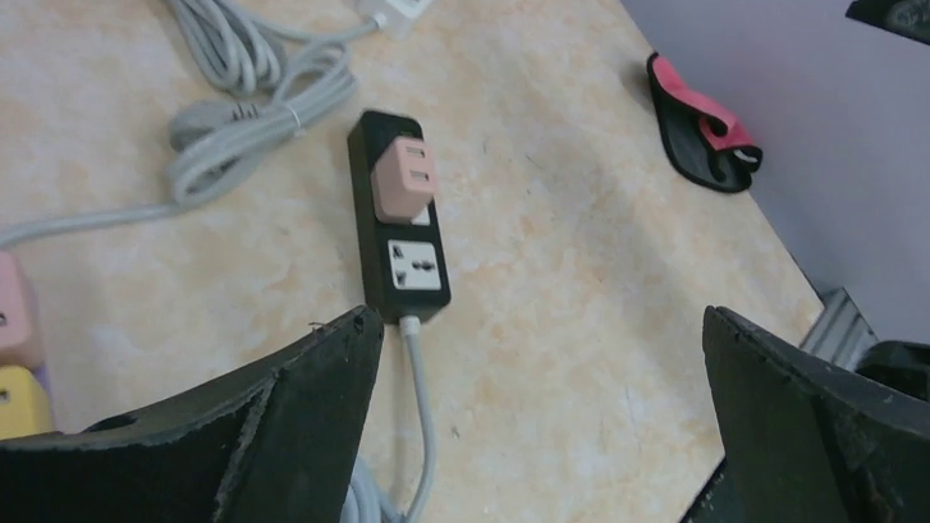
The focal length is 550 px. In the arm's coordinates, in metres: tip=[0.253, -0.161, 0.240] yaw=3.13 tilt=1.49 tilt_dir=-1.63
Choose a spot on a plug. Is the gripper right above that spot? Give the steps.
Plug: pixel (13, 317)
Spot straight below the gripper: (317, 477)
Gap right in the image ≈ -0.139 m
Gap up in the image ≈ 0.024 m
Image right, in the arm's axes = (cos(yaw), sin(yaw)) = (cos(3.13), sin(3.13)) = (-1.000, 0.012)
Image up, in the arm's axes = (-sin(yaw), cos(yaw)) = (-0.012, -1.000)
Move = gap right × image right + gap up × image up = -0.139 × (-1.000, 0.012) + 0.024 × (-0.012, -1.000) = (0.139, -0.026) m
New position = tip + move = (0.253, -0.161) + (0.139, -0.026) = (0.392, -0.187) m
Length of the move = √(0.139² + (-0.026)²) = 0.141 m
Lined up (within 0.02 m)? 0.141 ≥ 0.02, so no
